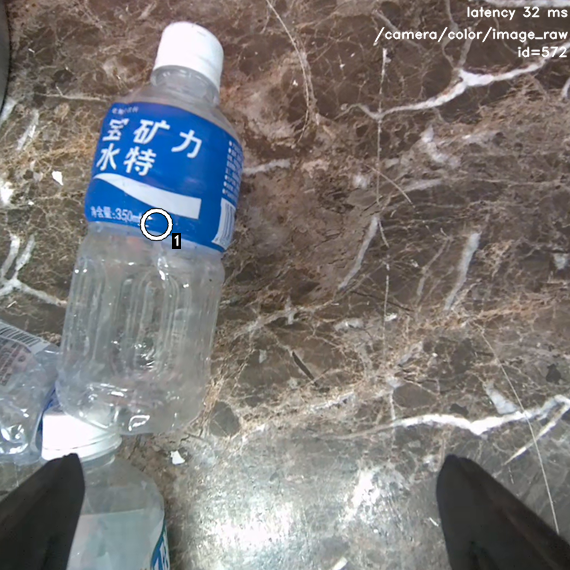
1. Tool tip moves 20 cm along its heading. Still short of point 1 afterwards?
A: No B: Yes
A
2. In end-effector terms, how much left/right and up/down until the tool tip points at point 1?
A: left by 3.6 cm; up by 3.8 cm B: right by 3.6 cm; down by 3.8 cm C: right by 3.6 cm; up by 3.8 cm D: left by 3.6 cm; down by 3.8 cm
A
